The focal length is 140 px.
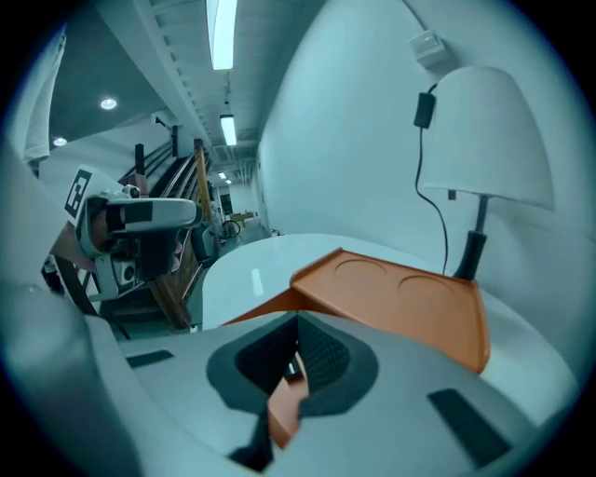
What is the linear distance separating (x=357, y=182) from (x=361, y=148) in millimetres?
134

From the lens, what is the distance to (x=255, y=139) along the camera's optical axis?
287.2 centimetres

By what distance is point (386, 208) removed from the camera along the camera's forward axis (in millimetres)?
428

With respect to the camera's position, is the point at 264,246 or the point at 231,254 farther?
the point at 264,246

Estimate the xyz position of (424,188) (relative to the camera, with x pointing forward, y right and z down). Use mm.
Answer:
(294, 338, -141)

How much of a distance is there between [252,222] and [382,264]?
409.0 cm

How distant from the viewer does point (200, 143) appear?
207.2 cm

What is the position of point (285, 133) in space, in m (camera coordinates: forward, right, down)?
(1.156, -0.132, -1.026)

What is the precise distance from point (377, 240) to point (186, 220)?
0.556 m

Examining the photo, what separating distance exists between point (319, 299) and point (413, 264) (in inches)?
12.87

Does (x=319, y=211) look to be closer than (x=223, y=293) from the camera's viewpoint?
No

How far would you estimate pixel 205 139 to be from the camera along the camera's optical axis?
7.274ft

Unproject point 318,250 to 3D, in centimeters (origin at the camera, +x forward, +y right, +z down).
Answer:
(48.4, 6.9, 3.3)

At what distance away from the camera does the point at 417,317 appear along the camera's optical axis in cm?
11.2

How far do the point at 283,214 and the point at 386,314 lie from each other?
1679mm

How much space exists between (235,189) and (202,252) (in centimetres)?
254.6

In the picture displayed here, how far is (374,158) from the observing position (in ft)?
1.379

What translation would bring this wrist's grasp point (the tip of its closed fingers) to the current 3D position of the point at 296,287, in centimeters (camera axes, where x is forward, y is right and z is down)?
(8.9, 0.3, 1.4)

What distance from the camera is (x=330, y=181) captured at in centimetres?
70.6

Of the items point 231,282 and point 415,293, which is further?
point 231,282

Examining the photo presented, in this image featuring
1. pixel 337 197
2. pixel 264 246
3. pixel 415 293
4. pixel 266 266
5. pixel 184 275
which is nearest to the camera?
pixel 415 293

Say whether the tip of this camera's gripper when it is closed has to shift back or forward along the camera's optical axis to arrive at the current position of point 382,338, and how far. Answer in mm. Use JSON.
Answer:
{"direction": "back", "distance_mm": 48}

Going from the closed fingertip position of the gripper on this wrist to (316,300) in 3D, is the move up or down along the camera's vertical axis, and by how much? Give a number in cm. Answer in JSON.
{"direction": "down", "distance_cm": 2.3}

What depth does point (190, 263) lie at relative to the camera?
1544 millimetres

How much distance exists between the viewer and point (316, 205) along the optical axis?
911 millimetres

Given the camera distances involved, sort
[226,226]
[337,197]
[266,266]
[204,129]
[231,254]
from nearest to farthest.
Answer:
[266,266], [231,254], [337,197], [204,129], [226,226]

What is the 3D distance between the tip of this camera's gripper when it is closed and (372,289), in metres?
0.123
